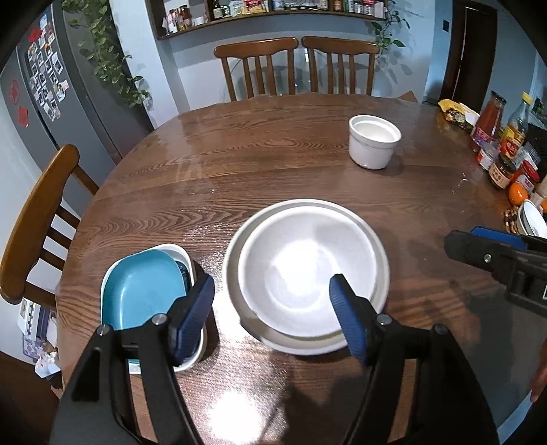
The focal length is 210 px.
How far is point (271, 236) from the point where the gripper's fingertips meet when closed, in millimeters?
75

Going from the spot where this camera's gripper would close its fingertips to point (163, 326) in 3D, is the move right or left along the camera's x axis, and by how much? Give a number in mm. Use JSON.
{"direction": "left", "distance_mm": 44}

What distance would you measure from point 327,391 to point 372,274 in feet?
0.403

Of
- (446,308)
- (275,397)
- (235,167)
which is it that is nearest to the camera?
(275,397)

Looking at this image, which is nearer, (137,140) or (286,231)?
(286,231)

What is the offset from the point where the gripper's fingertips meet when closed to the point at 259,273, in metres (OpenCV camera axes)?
(-0.014, 0.014, 0.069)

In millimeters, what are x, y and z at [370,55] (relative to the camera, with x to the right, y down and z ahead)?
(536, -936, 795)

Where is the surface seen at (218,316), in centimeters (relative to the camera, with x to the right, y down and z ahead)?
(-6.0, 9.9, 20.4)

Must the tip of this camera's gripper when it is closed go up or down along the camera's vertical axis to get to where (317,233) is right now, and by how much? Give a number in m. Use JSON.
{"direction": "up", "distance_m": 0.025}

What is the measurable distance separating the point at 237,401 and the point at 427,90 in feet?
12.655

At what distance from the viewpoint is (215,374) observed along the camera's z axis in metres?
0.166

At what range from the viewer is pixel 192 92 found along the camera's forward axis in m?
1.156

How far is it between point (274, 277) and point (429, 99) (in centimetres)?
380.5

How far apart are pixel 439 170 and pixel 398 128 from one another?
149mm

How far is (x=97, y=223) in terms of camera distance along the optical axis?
30.8 centimetres

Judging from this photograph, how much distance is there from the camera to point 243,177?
321 mm

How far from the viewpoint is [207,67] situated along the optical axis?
3.331 ft

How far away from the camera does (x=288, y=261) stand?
8.93 inches

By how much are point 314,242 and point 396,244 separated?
112 millimetres

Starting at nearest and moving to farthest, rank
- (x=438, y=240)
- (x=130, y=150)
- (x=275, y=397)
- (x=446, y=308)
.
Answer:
1. (x=275, y=397)
2. (x=446, y=308)
3. (x=438, y=240)
4. (x=130, y=150)

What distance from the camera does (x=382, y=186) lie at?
0.939ft

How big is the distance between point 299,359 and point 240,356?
5.9 centimetres

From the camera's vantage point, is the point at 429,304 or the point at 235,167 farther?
the point at 235,167

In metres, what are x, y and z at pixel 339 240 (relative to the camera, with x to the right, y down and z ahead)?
(0.063, 0.016, 0.196)

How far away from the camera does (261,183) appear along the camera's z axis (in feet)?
1.017

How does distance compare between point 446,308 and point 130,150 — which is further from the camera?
point 130,150

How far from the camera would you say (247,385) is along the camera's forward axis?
0.159 m
